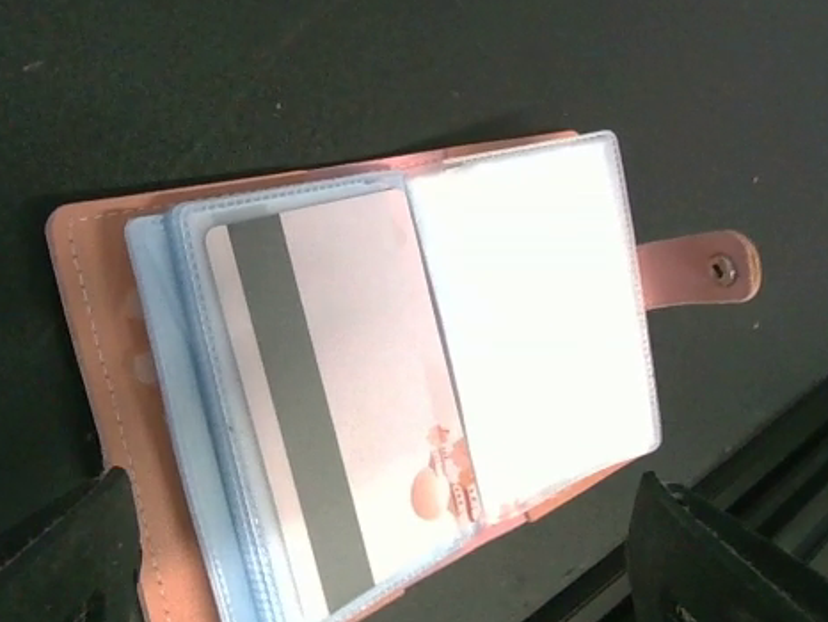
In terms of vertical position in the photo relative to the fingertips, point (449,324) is further up.
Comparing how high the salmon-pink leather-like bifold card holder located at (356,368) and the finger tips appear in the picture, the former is higher.
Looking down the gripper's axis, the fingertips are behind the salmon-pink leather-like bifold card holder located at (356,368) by 6.2 cm.
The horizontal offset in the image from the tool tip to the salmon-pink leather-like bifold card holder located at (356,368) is 0.7 cm left.
